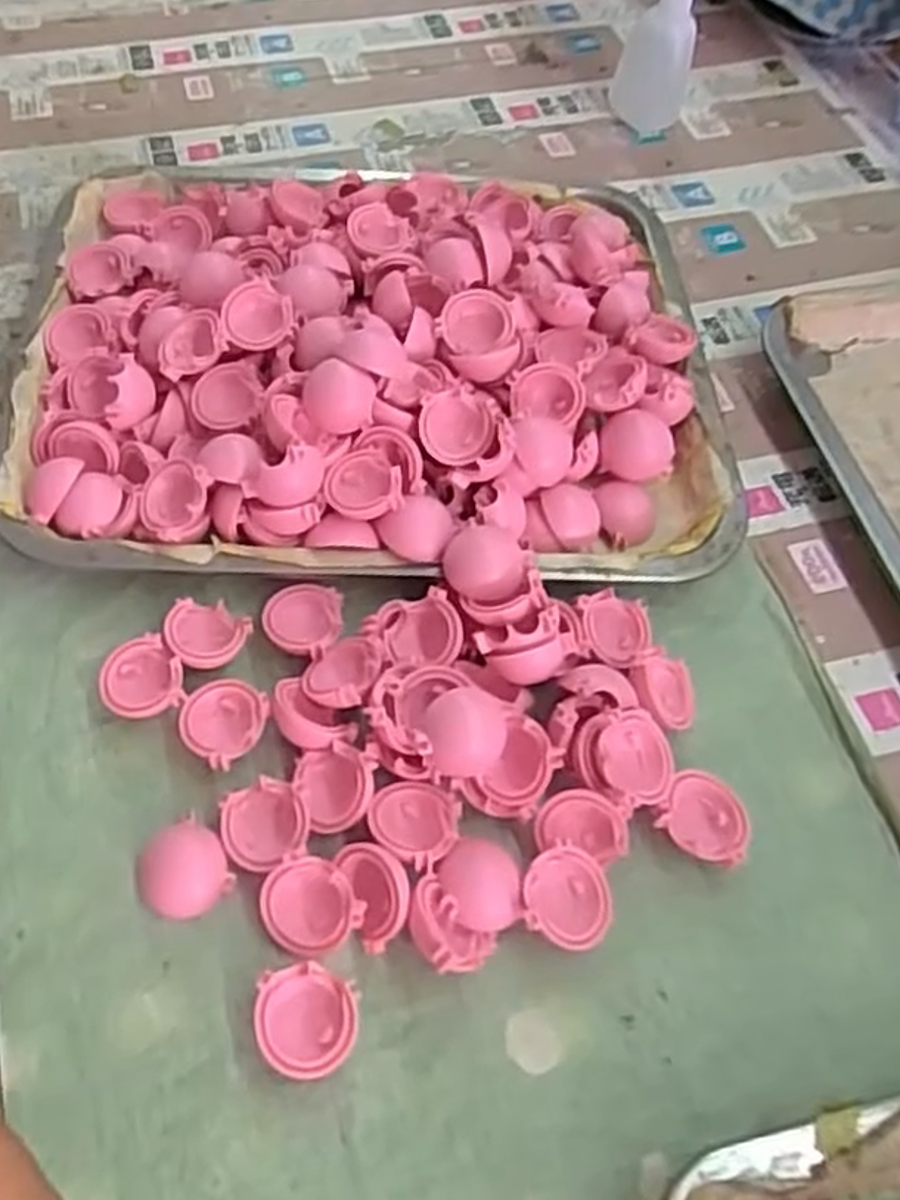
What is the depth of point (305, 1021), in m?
0.293
